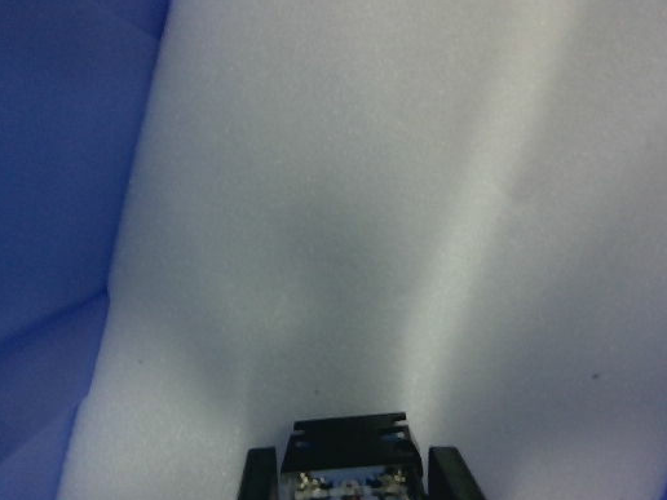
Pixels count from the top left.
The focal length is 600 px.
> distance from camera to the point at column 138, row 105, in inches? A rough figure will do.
Estimated at 6 in.
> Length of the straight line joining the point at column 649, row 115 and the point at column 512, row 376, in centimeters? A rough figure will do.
Best guess: 8 cm.
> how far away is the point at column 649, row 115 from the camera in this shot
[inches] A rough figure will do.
Somewhere near 6 in.
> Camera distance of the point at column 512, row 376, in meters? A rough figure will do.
Close to 0.18 m.
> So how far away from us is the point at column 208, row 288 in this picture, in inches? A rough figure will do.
7 in from the camera.
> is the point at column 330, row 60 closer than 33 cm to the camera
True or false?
True.
